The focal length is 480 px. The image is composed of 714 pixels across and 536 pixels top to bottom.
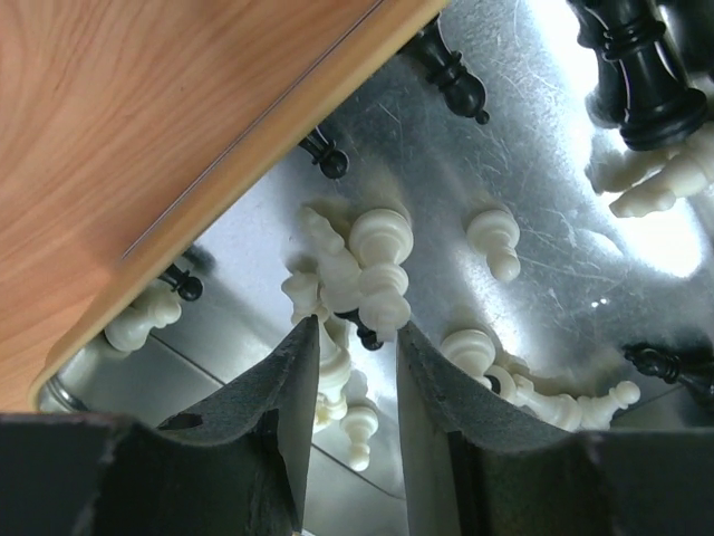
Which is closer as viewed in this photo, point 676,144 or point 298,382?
point 298,382

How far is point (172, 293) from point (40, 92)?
0.229 ft

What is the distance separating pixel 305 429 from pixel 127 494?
71 mm

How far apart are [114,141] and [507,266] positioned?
0.121 meters

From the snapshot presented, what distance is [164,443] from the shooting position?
0.122ft

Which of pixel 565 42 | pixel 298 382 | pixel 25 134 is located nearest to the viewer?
pixel 298 382

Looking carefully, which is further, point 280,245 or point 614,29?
point 280,245

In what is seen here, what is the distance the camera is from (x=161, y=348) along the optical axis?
18.1cm

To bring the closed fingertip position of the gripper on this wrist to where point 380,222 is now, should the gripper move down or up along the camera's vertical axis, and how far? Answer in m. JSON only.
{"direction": "up", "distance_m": 0.033}

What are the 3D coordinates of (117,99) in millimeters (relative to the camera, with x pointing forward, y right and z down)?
(137, -68, -48)

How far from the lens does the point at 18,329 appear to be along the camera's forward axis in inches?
7.35

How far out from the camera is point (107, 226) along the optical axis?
0.526 ft

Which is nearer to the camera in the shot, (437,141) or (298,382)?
(298,382)

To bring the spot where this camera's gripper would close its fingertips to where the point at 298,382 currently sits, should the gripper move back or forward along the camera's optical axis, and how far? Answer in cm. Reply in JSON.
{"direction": "back", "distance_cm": 5.2}

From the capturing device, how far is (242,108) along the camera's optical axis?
138 mm

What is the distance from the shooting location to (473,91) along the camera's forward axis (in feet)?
0.385

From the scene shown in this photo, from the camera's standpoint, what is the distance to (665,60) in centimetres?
11.4

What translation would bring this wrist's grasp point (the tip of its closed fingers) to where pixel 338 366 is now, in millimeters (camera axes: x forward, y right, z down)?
(17, -7, 15)

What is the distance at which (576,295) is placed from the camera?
166 mm

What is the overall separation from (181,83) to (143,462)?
0.408 ft

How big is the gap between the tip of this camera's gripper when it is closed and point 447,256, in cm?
3.9

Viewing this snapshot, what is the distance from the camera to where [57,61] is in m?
0.132

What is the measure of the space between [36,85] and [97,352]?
8.1 centimetres

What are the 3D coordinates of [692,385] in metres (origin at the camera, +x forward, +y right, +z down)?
(0.172, 0.123, 0.043)

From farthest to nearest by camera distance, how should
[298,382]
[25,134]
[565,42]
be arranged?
[25,134]
[565,42]
[298,382]

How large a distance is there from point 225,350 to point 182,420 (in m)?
0.115

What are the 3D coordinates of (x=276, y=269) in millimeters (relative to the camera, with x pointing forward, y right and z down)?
(165, -28, 1)
